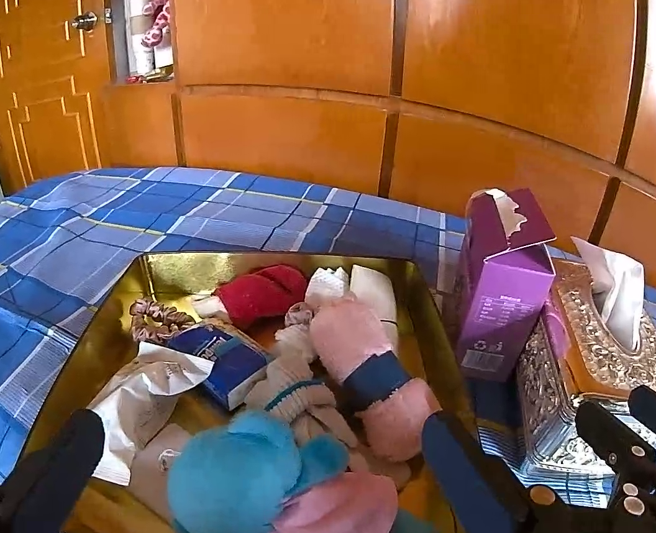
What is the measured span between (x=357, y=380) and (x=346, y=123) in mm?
443

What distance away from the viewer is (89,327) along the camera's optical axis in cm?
25.5

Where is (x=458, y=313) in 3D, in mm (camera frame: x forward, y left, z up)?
(308, -111, -37)

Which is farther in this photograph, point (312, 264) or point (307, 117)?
point (307, 117)

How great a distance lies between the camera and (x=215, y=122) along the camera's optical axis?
0.629 meters

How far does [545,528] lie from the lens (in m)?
0.056

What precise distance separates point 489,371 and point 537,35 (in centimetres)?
47.0

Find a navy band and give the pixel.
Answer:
[376, 382]

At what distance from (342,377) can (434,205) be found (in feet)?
1.390

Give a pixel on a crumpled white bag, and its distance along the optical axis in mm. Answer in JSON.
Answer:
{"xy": [141, 400], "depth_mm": 207}

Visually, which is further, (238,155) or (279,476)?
(238,155)

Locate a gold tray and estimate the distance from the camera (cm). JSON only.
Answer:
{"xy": [166, 276], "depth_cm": 36.2}

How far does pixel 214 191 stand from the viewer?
58.6cm

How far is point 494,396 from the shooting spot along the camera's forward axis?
291mm

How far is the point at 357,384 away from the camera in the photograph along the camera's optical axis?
255 millimetres

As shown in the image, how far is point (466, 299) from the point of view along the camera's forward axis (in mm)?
286

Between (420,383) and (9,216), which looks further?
(9,216)

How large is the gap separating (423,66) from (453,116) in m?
0.085

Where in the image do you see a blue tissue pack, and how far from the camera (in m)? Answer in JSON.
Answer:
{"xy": [222, 356], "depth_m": 0.267}

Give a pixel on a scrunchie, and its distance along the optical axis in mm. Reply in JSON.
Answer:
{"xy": [154, 313], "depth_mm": 320}

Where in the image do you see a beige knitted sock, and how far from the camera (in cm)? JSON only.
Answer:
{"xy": [303, 406], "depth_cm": 22.8}

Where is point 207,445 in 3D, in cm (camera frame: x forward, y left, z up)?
(15.5, 5.4, -8.2)

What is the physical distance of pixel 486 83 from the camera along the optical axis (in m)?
0.483
